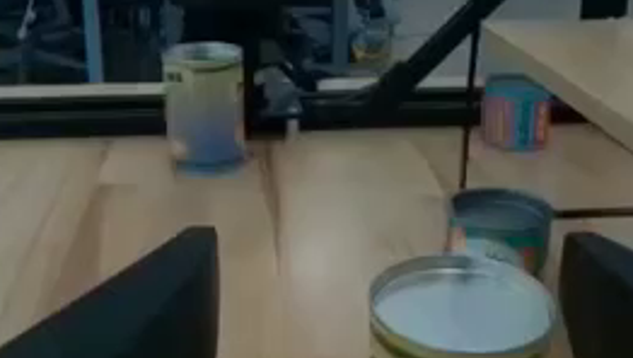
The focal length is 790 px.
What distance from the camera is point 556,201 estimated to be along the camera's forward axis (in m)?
0.610

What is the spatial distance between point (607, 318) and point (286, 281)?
0.409m

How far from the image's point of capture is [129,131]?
75.9cm

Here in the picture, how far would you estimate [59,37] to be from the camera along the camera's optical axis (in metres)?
3.479

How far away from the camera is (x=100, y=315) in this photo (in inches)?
3.06

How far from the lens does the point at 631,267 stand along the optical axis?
0.092 metres

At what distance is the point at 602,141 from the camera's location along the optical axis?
2.411 feet

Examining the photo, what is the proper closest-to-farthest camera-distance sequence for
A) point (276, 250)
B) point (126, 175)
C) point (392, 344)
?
point (392, 344), point (276, 250), point (126, 175)

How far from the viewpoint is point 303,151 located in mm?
719

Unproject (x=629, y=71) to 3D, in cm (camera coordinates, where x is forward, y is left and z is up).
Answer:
(40.0, -16.3, 5.6)

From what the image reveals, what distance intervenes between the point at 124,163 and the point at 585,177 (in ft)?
1.301

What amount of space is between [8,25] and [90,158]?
10.188 ft

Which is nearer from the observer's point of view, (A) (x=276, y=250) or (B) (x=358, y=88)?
(A) (x=276, y=250)

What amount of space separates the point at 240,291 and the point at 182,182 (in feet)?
0.615

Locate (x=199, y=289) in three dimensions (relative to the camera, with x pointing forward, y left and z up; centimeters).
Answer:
(9.3, 1.4, -1.3)

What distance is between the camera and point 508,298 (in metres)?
0.284

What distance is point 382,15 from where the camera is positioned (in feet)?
10.862

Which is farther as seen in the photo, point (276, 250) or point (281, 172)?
point (281, 172)

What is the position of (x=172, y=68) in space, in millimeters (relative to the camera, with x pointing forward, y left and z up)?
(629, 115, 89)

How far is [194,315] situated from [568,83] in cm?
33.1

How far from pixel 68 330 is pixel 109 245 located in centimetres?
48.3

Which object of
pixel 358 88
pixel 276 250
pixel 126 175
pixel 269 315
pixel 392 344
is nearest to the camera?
pixel 392 344

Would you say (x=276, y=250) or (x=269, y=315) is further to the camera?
(x=276, y=250)
